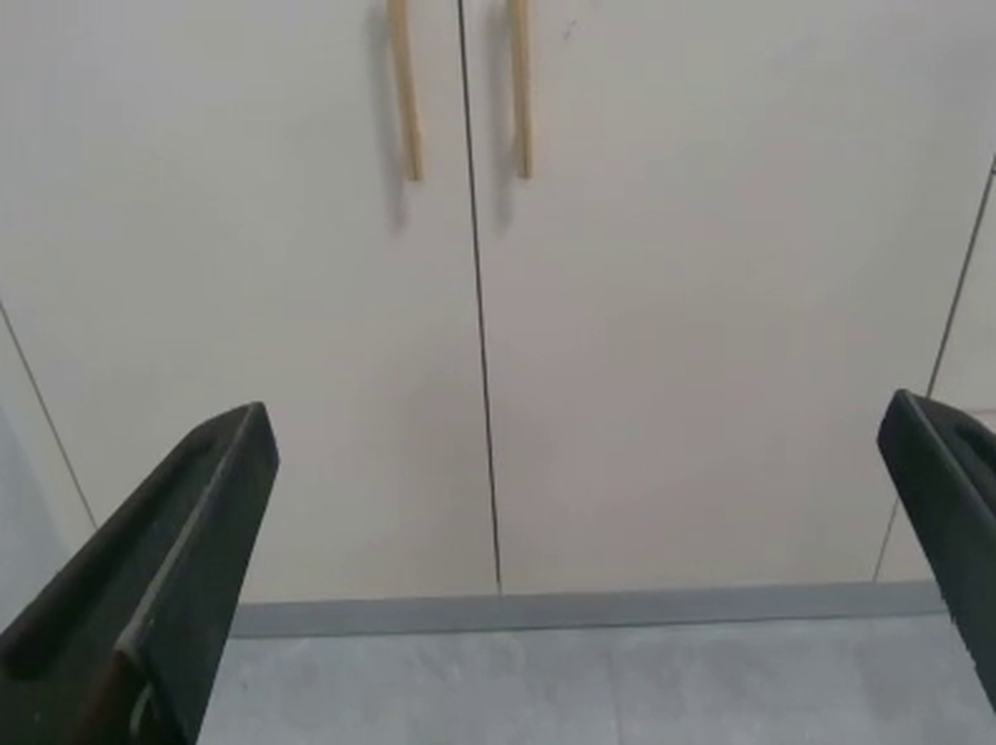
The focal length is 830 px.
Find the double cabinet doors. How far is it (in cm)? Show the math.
Pixel: (224, 252)
Edge pixels: (1, 301), (952, 301)
Size in pixels = 952 − 1 = 951 px
True size ≈ 82.3 cm
Distance from the camera = focal length × true size / size in pixels = 830 × 82.3 / 951 = 71.8 cm
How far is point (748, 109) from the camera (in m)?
0.627
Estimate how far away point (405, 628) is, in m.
1.032
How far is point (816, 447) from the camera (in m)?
0.829
